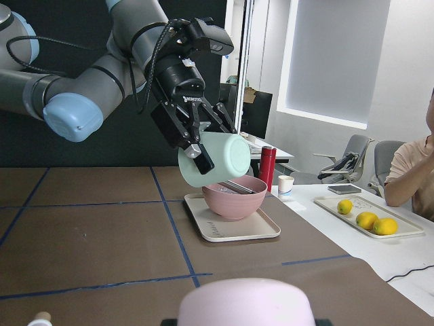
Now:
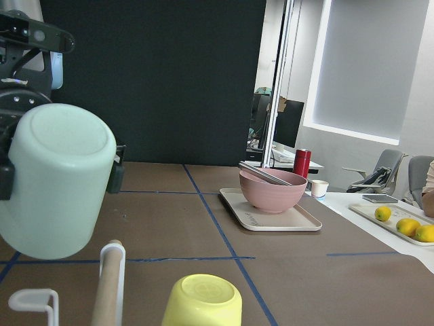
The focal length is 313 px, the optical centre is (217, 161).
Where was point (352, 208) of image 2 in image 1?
[317, 201]
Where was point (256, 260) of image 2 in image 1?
[213, 276]
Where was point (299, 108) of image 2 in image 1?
[267, 99]
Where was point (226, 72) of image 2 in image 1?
hidden
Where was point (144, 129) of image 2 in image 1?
[107, 133]
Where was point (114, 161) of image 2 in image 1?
moved
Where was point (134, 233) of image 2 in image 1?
[93, 256]
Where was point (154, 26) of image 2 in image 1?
[111, 27]
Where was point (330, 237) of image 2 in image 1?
[288, 243]
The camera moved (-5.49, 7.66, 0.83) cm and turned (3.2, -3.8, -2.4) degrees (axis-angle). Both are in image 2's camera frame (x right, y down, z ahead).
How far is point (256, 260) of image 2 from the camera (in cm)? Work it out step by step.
Same point in image 1: (213, 276)
Lens distortion: small
With the camera's turn undone = (213, 276) rotated by (-3.2, 3.8, 2.4) degrees = (229, 297)
Parallax in y = 297 - 260 = 37 px
Pixels from centre = 297 - 161 = 136 px
Depth = (focal length * move down - pixels from centre * move ahead) / parallax = (313 * 7.66 - 136 * 0.83) / 37 = (2397.58 - 112.88) / 37 = 2284.7 / 37 = 61.7 cm
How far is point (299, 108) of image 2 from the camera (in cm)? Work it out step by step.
Same point in image 1: (267, 99)
Lens distortion: small
With the camera's turn undone = (267, 99) rotated by (-3.2, 3.8, 2.4) degrees = (290, 119)
Parallax in y = 119 - 108 = 11 px
Pixels from centre = 119 - 161 = -42 px
Depth = (focal length * move down - pixels from centre * move ahead) / parallax = (313 * 7.66 - (-42) * 0.83) / 11 = (2397.58 - (-34.86)) / 11 = 2432.44 / 11 = 221.1 cm
